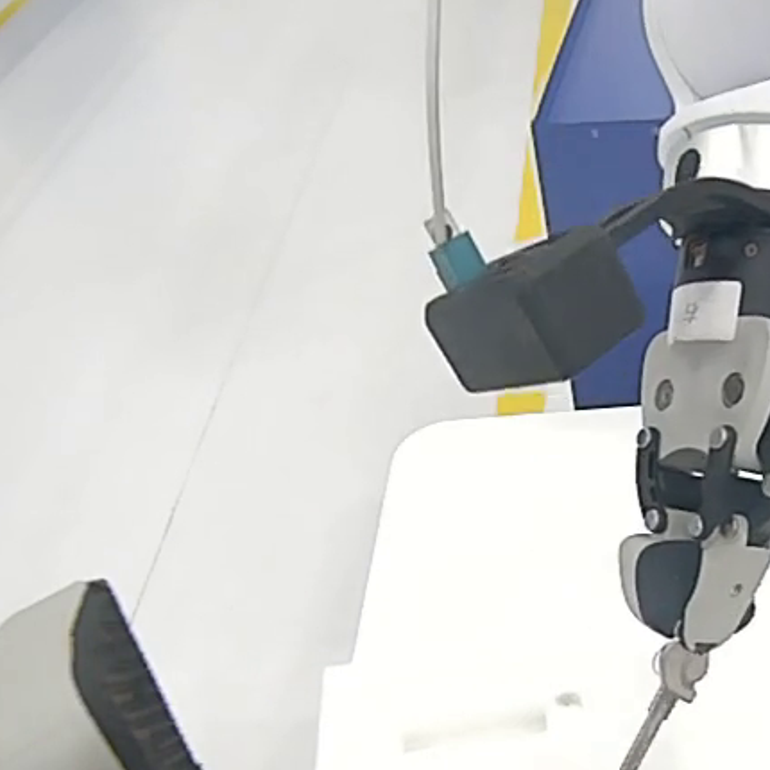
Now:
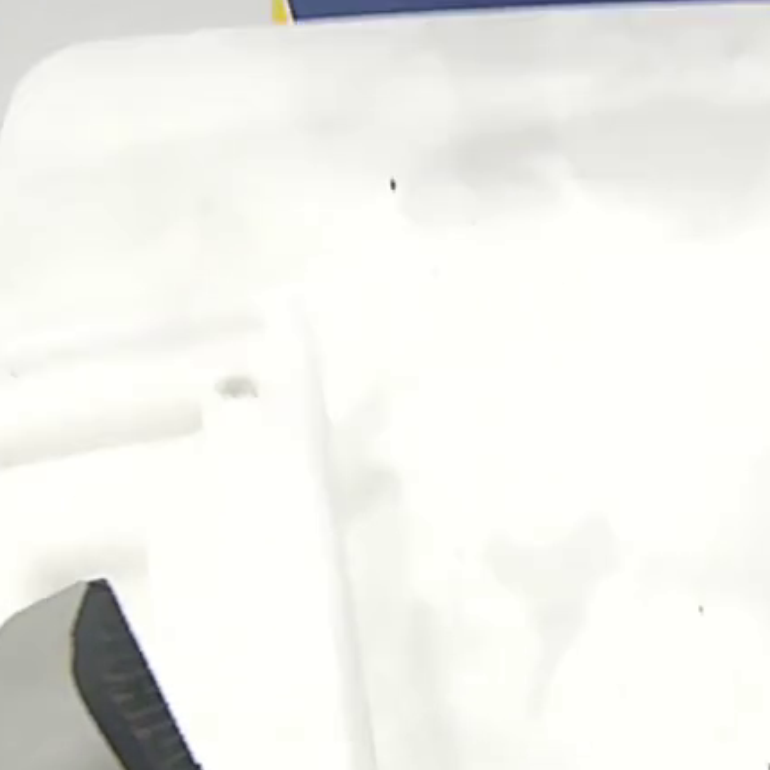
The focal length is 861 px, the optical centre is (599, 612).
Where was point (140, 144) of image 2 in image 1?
[482, 503]
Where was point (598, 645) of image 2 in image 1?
out of view
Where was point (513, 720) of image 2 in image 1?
out of view
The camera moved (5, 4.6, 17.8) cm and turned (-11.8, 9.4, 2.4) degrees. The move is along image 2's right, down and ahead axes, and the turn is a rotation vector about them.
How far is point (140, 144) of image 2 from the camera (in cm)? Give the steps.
In image 1: (482, 503)
Lens distortion: too large to triangulate
Estimated depth ≈ 49.2 cm
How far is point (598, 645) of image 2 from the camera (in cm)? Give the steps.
In image 1: out of view, so can't triangulate
Estimated depth ≈ 37.2 cm
